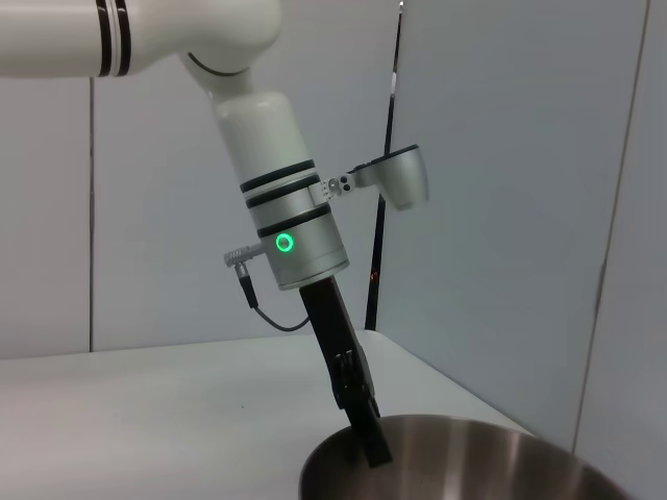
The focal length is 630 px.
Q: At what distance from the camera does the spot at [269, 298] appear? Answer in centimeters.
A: 92.0
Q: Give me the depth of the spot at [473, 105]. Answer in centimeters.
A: 76.0
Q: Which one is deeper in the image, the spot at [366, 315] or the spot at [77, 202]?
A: spot at [366, 315]
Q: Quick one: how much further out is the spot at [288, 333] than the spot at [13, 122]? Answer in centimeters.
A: 23.0
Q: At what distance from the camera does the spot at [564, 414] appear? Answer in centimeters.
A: 65.5
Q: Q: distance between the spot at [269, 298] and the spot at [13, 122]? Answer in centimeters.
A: 39.6
